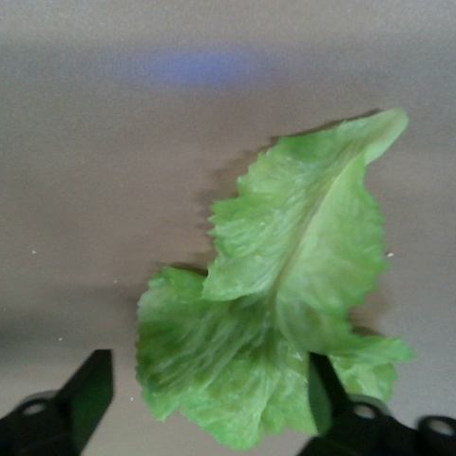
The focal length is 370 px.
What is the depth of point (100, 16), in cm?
10.9
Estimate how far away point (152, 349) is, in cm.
14.8
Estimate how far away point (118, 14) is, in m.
0.109
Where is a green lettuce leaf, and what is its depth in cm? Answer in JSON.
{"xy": [282, 294], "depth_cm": 14.1}
